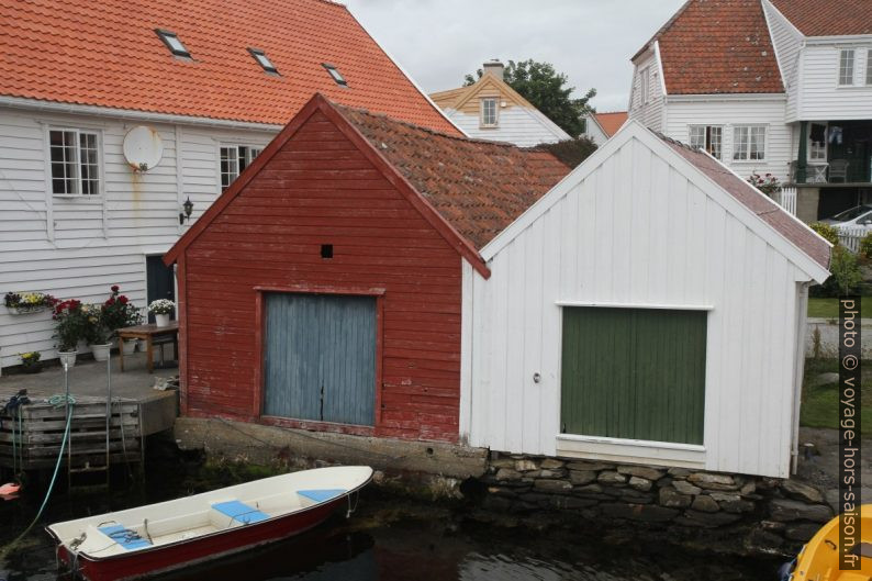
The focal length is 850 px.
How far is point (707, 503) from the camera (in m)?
10.867
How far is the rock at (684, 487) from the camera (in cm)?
1098.0
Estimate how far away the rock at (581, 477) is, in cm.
1146.1
